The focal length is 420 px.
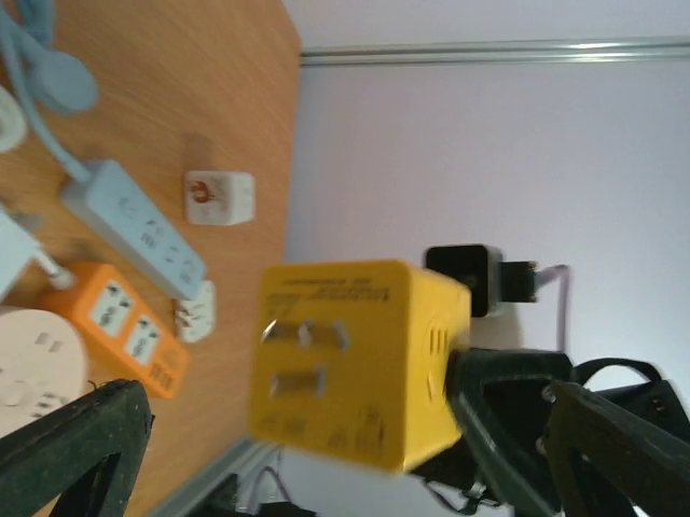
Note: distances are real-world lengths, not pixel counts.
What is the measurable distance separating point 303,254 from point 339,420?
2.338 ft

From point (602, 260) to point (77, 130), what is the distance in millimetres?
783

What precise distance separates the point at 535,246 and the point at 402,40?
17.75 inches

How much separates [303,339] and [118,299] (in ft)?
0.846

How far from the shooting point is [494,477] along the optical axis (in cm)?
14.9

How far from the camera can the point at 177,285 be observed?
0.405 metres

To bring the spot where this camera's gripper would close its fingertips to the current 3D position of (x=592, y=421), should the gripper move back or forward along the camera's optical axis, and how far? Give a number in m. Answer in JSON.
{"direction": "back", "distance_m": 0.020}

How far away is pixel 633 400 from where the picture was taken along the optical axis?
23.2 cm

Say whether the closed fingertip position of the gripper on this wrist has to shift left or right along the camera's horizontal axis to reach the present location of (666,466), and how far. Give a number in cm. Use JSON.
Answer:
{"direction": "right", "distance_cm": 4.5}

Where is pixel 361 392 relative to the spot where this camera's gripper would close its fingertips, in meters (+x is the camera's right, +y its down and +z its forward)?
(0.005, 0.002, 0.016)

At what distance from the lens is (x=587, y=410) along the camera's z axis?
7.7 centimetres

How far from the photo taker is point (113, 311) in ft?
1.045

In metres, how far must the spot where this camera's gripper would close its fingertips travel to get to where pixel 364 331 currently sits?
0.025

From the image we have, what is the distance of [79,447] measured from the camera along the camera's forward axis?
0.234 feet

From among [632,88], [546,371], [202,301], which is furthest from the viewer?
[632,88]

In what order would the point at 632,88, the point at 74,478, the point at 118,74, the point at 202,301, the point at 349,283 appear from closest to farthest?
1. the point at 74,478
2. the point at 349,283
3. the point at 118,74
4. the point at 202,301
5. the point at 632,88

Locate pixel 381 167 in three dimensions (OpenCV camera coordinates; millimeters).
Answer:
(76, -169, 809)

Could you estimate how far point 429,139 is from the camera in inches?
31.40

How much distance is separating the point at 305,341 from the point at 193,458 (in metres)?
0.477

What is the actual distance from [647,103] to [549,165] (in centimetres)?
19.3

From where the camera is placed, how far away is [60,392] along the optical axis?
0.906 ft

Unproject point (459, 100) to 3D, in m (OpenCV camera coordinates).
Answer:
(0.223, -0.292, 0.792)

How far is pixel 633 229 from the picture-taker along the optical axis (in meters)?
0.726

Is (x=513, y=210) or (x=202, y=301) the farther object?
(x=513, y=210)

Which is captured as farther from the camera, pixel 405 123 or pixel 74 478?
pixel 405 123

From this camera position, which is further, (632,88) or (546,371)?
(632,88)

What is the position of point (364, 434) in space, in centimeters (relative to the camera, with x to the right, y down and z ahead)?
(0.6, 4.6, 10.9)
